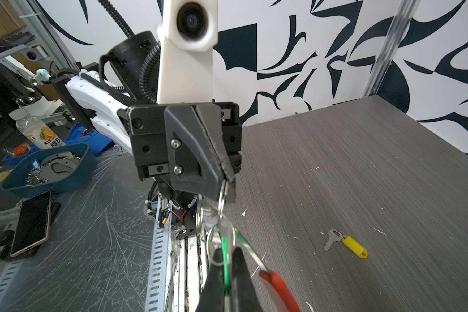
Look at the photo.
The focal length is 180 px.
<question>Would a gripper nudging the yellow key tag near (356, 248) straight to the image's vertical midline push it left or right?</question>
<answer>Left</answer>
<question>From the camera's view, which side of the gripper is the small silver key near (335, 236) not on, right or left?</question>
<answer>Left</answer>
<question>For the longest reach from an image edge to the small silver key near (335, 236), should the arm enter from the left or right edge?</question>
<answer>Left</answer>
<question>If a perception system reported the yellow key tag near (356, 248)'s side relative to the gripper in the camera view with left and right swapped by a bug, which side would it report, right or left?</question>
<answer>Left</answer>
